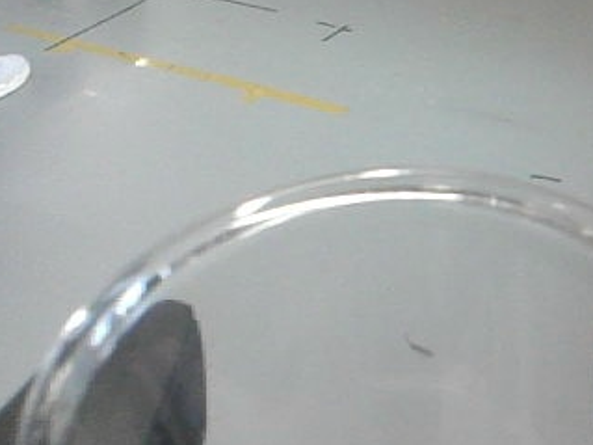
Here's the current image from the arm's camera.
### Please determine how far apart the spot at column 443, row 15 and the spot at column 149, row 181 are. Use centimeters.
117.9 centimeters.

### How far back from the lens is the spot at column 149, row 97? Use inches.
94.7 inches.

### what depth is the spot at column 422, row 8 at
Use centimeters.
284.1 centimeters.

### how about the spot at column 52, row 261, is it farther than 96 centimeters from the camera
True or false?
True.

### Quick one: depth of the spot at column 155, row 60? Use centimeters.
258.8 centimeters.

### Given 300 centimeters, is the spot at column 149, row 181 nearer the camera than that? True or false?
True.

